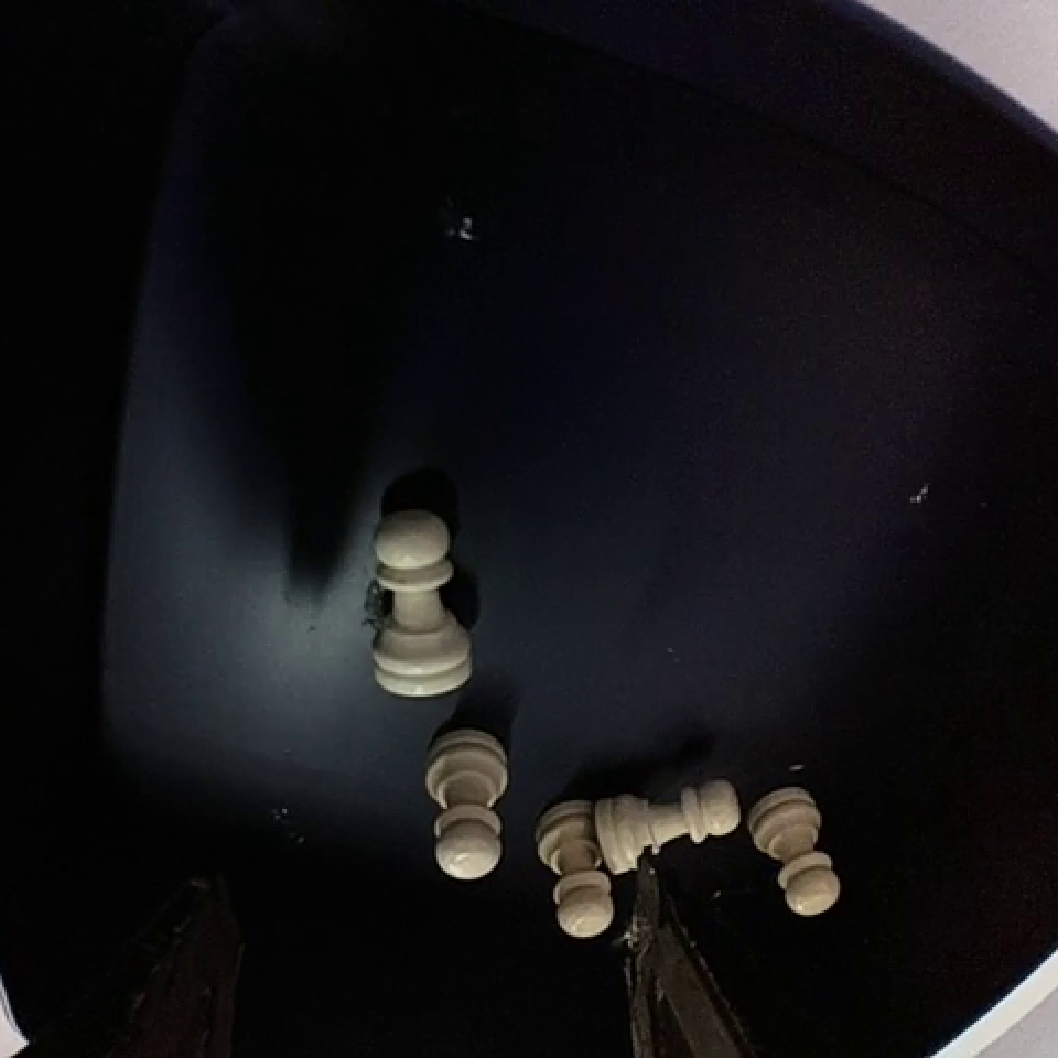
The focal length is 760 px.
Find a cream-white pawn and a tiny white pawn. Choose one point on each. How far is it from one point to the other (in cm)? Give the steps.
Cream-white pawn: pixel (463, 783), depth ~ 13.0 cm
Tiny white pawn: pixel (419, 644), depth ~ 11.6 cm
Gap in the image plane ~ 2.9 cm
Depth gap = 13.0 - 11.6 = 1.4 cm
Total distance = sqrt(gap in the image plane**2 + depth gap**2) = sqrt(2.9**2 + 1.4**2) = 3.2 cm
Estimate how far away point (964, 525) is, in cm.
11.6
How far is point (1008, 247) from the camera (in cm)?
9.5
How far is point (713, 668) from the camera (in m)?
0.13
